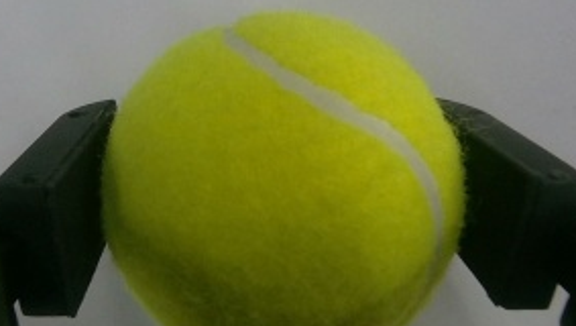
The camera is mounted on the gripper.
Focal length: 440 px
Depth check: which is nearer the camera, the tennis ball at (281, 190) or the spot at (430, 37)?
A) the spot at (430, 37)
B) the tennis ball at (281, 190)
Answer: B)
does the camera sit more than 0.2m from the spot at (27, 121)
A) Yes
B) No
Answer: B)
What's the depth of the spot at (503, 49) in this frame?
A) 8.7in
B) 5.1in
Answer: B)
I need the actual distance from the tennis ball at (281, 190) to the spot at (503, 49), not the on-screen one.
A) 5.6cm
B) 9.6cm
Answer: B)
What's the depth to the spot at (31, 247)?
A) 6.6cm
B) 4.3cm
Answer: A)
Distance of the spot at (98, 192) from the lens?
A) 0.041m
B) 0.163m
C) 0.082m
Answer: C)
